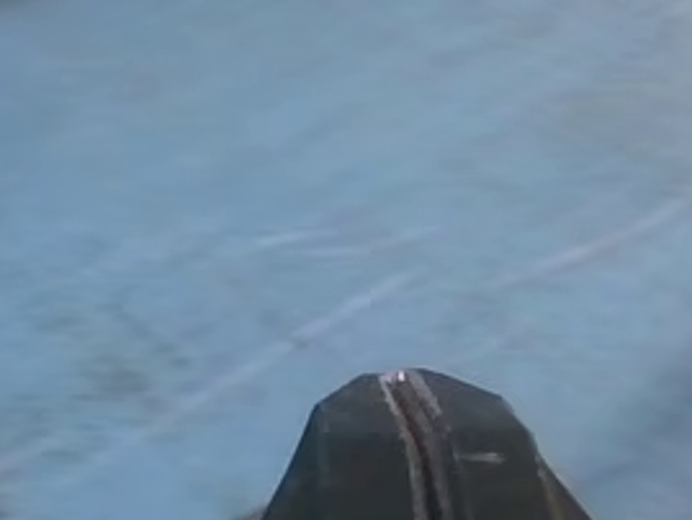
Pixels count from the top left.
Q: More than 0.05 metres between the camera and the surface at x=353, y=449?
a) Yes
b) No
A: a) Yes
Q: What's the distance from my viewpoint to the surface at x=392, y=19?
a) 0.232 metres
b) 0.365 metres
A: b) 0.365 metres
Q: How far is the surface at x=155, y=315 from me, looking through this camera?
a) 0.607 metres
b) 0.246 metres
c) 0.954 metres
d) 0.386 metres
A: b) 0.246 metres
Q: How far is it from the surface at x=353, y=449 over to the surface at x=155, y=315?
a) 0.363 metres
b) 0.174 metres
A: b) 0.174 metres
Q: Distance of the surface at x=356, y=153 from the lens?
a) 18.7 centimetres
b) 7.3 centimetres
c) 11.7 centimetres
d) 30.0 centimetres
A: d) 30.0 centimetres
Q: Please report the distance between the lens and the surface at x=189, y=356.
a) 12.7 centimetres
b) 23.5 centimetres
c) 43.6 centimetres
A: b) 23.5 centimetres
